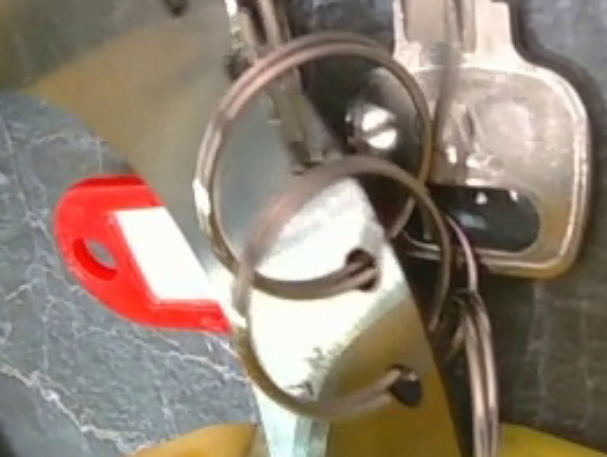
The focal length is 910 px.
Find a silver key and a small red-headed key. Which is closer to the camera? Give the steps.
Silver key: at (510, 177), depth ≈ 8.3 cm
Small red-headed key: at (123, 249), depth ≈ 11.3 cm
Compare the depths: 8.3 < 11.3
Answer: silver key
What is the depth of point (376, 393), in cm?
8.7
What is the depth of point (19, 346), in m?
0.149
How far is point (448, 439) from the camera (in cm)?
8.5
